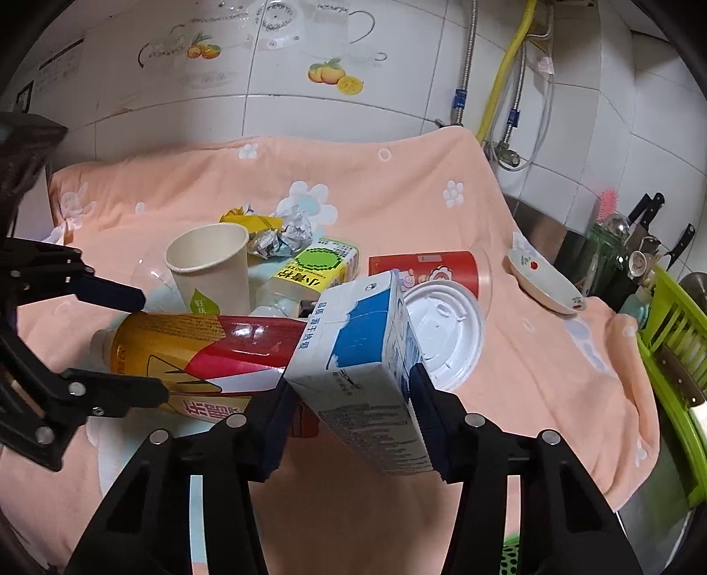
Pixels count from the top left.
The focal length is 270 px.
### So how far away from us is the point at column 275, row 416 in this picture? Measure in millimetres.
~82 millimetres.

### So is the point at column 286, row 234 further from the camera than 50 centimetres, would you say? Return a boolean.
False

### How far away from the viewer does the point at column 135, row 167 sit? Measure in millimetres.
~322 millimetres.

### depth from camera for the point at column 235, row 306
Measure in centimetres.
~19.3 centimetres.

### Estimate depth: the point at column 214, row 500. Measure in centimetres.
~4.5 centimetres.

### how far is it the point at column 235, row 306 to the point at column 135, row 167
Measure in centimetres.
~40.2 centimetres.

